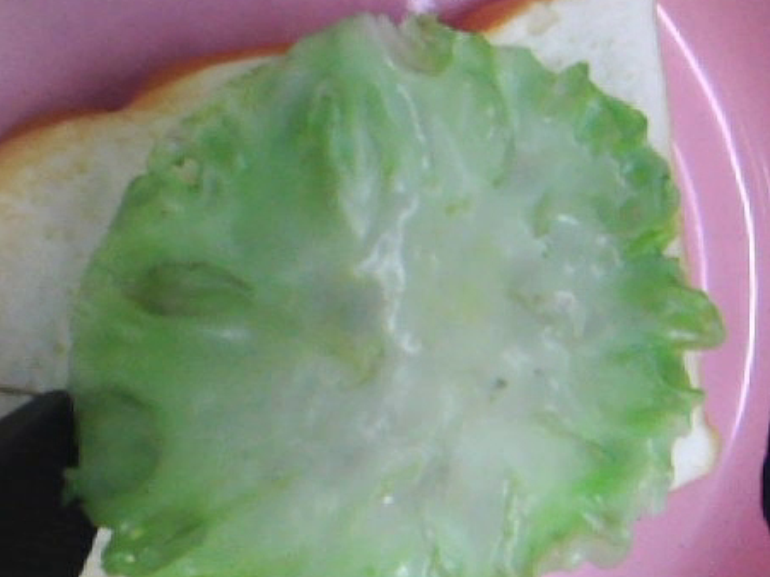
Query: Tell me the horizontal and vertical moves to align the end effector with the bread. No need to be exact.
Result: 0.06 m left and 0.03 m up to line up with the bread.
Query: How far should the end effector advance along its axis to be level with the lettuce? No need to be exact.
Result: 0.02 m forward.
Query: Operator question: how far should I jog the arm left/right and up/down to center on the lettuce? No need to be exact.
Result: Move the gripper 0.01 m left and 0.01 m up.
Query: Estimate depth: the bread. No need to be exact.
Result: Close to 0.12 m.
